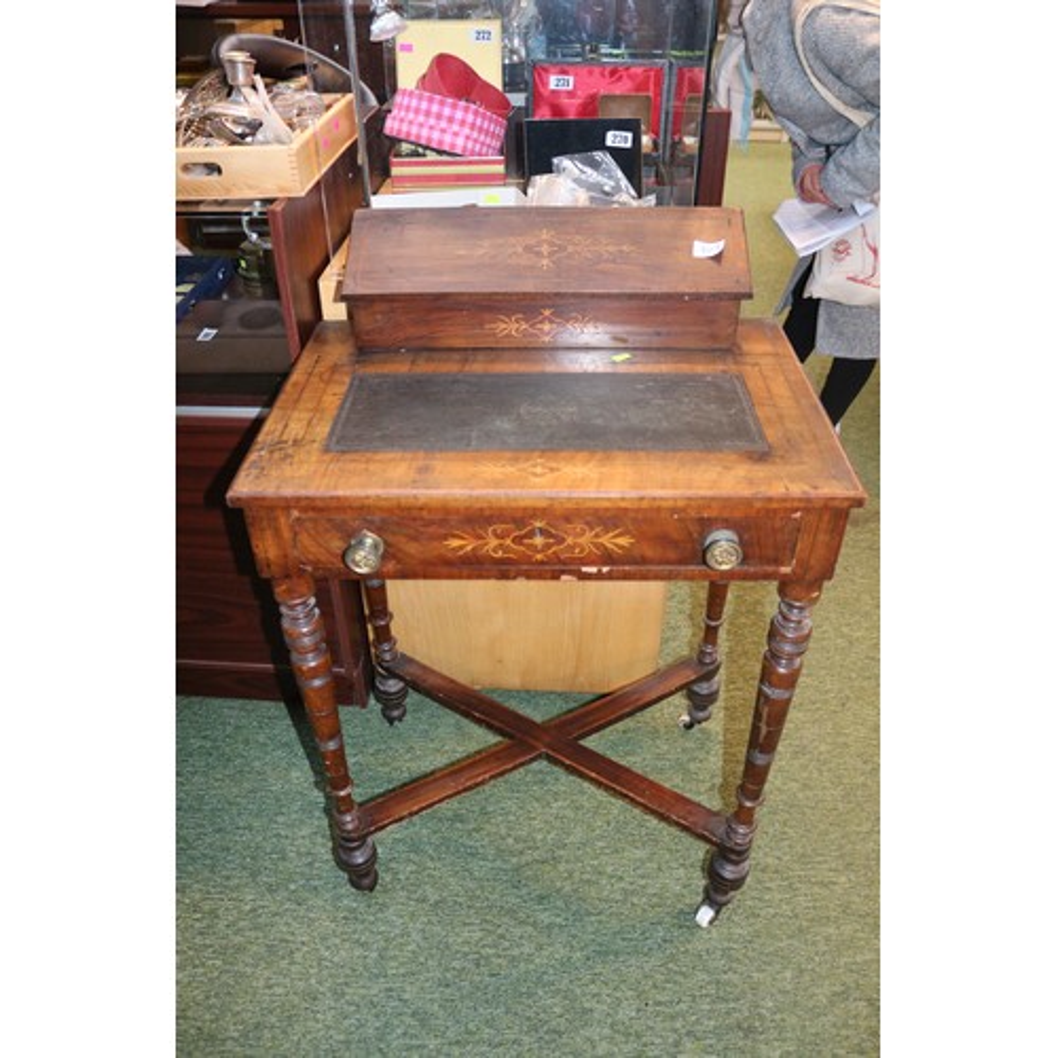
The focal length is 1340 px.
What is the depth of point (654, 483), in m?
1.26
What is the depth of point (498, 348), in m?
1.45
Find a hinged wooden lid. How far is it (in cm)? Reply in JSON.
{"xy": [551, 254], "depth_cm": 143.1}
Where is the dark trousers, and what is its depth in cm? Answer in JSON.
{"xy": [841, 367], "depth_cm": 220.2}
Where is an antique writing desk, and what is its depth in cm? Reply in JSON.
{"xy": [546, 517], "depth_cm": 127.6}
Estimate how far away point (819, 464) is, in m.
1.29
